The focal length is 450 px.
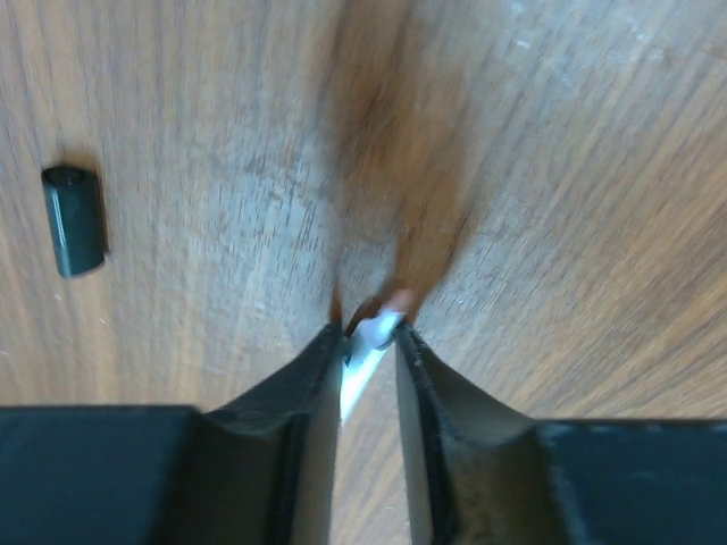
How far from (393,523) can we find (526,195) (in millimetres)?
212

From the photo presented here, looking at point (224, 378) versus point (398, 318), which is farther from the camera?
point (224, 378)

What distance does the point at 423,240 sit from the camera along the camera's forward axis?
0.414ft

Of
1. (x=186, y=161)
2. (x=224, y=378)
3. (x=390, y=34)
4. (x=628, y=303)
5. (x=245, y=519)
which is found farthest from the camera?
(x=224, y=378)

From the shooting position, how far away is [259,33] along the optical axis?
94 millimetres

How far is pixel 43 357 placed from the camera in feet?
0.56

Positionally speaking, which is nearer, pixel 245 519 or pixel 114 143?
pixel 245 519

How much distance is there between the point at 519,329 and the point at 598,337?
0.03m

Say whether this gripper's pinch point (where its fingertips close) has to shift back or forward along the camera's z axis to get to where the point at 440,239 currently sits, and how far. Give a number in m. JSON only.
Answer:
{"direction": "back", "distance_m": 0.024}

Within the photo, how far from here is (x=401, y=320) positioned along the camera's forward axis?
0.477ft

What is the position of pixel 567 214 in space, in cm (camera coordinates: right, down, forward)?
(5.2, -1.7, 11.9)

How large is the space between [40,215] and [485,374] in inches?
5.95

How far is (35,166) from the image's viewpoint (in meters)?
0.12

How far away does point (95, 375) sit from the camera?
175 millimetres

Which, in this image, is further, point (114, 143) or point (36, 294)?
point (36, 294)

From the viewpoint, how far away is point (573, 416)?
0.18 m

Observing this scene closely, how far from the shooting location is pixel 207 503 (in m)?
0.04

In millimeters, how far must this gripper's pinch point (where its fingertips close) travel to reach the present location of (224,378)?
64

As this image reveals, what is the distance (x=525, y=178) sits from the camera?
113 mm

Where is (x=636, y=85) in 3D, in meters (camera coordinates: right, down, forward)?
(0.058, -0.043, 0.097)

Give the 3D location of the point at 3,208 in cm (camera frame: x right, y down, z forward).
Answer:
(-10.6, -2.0, 12.7)

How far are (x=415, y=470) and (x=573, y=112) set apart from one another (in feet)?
0.29

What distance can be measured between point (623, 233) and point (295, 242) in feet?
0.30

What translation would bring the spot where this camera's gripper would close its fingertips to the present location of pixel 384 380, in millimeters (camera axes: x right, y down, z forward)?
(6, 20, 18)

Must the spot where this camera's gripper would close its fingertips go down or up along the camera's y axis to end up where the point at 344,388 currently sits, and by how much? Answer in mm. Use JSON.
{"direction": "down", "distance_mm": 22}

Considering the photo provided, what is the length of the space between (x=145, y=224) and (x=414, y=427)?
9.4 cm

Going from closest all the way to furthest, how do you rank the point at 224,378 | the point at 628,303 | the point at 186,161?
the point at 186,161, the point at 628,303, the point at 224,378
